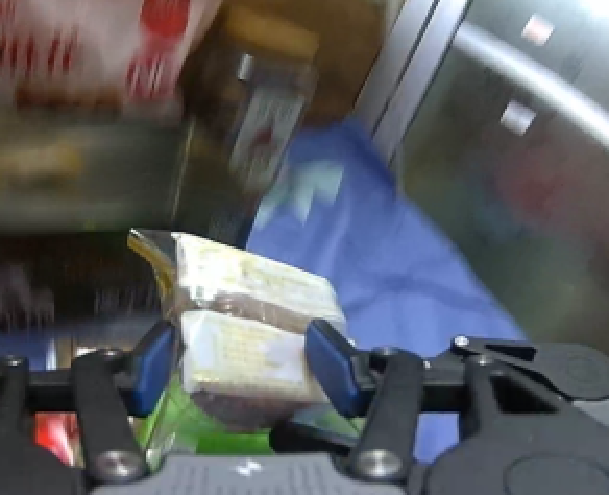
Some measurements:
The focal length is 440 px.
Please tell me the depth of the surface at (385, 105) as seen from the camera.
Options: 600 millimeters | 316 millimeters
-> 600 millimeters
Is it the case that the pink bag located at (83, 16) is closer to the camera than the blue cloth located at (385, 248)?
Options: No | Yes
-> Yes
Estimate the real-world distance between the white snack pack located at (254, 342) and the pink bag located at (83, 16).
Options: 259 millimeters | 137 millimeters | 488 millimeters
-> 259 millimeters
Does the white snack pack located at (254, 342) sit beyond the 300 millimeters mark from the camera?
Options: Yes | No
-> No
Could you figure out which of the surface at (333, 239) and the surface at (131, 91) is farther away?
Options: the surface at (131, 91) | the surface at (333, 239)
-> the surface at (333, 239)
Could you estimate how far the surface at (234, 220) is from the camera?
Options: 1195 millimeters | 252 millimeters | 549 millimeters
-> 252 millimeters
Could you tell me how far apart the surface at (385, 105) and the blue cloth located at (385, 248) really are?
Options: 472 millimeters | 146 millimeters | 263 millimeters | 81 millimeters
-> 263 millimeters
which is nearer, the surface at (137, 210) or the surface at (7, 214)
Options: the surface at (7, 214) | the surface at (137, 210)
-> the surface at (7, 214)
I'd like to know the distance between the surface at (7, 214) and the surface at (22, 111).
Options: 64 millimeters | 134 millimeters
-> 134 millimeters
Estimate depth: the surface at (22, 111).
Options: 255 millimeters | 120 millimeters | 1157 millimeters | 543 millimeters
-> 255 millimeters
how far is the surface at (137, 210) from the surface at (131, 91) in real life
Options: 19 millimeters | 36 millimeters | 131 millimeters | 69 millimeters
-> 131 millimeters
